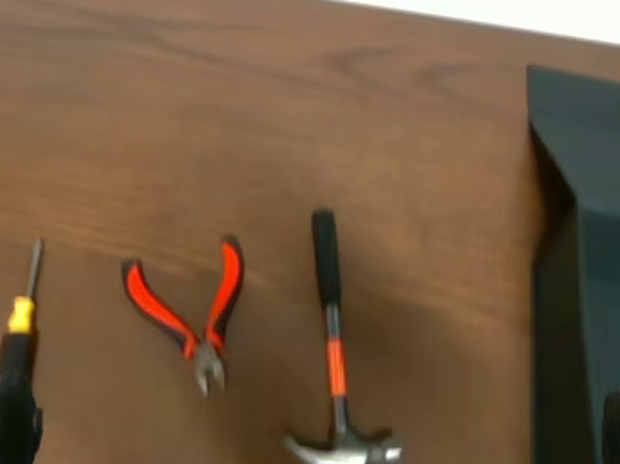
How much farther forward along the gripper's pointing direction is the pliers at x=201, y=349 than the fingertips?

About 21.6 cm, forward only.

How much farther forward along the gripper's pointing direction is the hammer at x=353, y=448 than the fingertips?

About 16.6 cm, forward only.

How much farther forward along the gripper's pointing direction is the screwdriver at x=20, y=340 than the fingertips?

About 20.9 cm, forward only.

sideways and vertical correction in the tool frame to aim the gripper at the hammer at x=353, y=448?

The in-plane displacement from the gripper axis to the hammer at x=353, y=448 amounts to 1.7 cm to the right and 19.9 cm down.

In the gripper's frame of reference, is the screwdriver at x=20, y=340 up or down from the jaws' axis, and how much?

The up/down move of the end effector in its own frame that lines it up with the screwdriver at x=20, y=340 is 15.8 cm down.

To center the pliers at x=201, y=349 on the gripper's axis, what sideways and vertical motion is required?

Aligning the claw with the pliers at x=201, y=349 in the gripper's own frame takes 7.6 cm to the left and 17.0 cm down.

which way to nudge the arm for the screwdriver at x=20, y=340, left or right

From what I can see, left.

